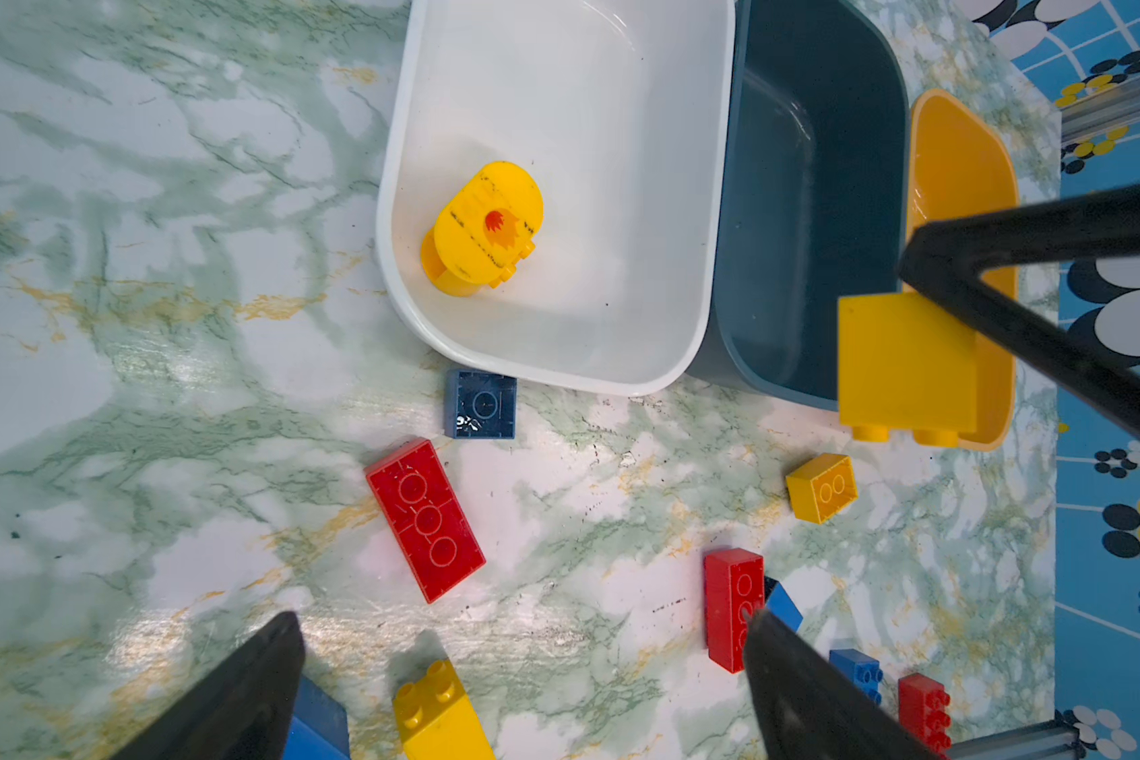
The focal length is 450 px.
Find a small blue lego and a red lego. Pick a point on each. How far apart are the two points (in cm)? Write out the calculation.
Small blue lego: at (482, 394), depth ≈ 22.9 cm
Red lego: at (409, 481), depth ≈ 21.1 cm
Difference across the image ≈ 4.9 cm
Depth difference = 22.9 − 21.1 = 1.8 cm
Distance = √(difference across the image² + depth difference²) = √(4.9² + 1.8²) = 5.2 cm
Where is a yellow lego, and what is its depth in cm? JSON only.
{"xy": [446, 745], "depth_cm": 20.1}
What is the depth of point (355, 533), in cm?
21.9
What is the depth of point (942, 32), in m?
0.475
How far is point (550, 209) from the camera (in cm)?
26.6
